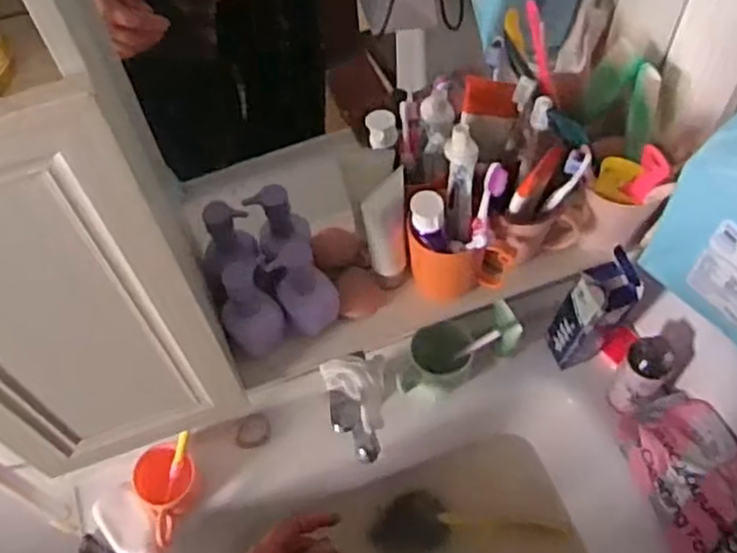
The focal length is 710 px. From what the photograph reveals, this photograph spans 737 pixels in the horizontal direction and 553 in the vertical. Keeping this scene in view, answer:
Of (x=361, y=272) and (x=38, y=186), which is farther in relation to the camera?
(x=361, y=272)

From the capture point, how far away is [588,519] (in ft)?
3.28

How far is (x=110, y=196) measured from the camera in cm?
45.5

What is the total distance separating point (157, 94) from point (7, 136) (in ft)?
2.01

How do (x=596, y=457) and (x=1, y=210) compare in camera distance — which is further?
(x=596, y=457)

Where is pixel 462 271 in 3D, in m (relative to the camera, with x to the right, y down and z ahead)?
(0.102, -0.006, 0.778)

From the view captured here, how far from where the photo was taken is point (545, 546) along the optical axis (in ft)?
3.36

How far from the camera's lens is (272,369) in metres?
0.78

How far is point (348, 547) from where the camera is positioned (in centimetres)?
105.1

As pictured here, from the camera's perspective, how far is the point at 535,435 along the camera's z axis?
103.3 cm

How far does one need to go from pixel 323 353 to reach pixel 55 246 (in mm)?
368

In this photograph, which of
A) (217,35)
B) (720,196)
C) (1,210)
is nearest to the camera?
(1,210)

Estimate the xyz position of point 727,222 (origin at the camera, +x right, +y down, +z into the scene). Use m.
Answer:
(0.286, -0.043, 0.579)

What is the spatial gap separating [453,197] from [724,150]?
24.8 cm

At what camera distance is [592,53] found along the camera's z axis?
81.7 cm

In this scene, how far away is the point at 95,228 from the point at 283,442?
24.52 inches

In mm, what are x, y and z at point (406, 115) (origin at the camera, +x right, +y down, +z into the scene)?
(42, -178, 787)

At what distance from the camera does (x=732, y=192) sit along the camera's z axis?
0.56m

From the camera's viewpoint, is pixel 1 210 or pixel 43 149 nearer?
pixel 43 149

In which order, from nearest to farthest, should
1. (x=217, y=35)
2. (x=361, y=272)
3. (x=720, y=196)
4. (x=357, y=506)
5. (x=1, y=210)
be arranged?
(x=1, y=210) → (x=720, y=196) → (x=361, y=272) → (x=217, y=35) → (x=357, y=506)

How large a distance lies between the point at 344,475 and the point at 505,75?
0.62 meters

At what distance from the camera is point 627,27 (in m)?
0.75

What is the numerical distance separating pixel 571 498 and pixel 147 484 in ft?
1.91
